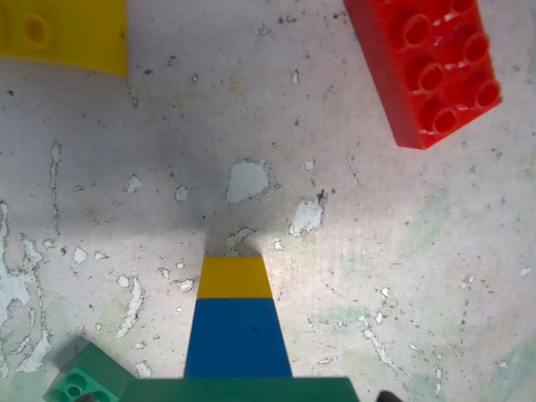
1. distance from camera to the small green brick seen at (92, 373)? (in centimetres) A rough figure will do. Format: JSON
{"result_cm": 16}
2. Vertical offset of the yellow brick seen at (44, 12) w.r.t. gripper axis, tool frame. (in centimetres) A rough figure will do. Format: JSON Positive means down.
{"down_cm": -11}
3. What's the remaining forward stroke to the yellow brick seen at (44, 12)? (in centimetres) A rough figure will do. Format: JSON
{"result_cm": 6}
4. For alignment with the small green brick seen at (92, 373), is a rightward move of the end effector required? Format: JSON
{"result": false}
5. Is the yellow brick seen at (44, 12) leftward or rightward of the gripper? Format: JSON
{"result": "left"}
